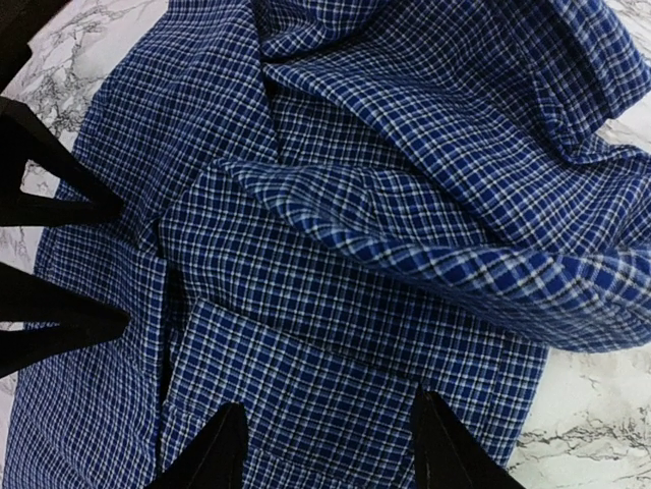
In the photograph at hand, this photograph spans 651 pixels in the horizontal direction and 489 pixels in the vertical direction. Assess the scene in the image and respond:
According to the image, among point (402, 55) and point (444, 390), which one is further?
point (402, 55)

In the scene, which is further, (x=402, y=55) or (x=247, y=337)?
(x=402, y=55)

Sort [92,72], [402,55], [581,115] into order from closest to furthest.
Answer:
[581,115] → [402,55] → [92,72]

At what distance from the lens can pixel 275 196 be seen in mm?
113

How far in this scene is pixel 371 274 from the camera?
14.5cm

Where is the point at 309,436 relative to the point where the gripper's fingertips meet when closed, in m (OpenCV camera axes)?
(-0.004, 0.026, 0.033)

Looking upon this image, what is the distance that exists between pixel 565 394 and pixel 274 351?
13.2cm

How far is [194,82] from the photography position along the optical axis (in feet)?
0.520

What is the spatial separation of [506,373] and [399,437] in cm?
5.1

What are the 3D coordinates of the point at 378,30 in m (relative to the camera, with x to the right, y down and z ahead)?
(0.033, -0.113, 0.162)

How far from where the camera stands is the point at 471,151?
0.121 metres

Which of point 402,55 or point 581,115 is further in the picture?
point 402,55

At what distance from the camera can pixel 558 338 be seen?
86 millimetres

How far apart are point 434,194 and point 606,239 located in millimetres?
73

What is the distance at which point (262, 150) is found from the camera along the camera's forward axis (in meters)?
0.160

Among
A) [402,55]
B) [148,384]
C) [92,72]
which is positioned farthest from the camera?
[92,72]

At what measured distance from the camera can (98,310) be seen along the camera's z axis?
0.108 meters

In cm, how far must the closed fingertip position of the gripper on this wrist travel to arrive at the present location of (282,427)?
4.4

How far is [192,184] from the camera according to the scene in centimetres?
14.7

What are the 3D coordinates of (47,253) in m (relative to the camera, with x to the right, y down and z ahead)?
(-0.178, 0.007, 0.183)

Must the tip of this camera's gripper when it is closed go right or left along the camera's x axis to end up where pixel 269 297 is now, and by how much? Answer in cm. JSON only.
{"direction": "left", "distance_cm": 2.0}

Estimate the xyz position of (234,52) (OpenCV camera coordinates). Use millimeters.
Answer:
(-41, -93, 152)

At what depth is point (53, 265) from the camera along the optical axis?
0.576 feet

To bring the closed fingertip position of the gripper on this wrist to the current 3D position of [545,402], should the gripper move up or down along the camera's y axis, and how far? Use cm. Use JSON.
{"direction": "down", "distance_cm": 1.9}

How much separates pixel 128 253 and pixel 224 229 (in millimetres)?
49

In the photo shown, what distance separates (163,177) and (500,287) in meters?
0.153

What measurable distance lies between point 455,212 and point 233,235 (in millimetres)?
91
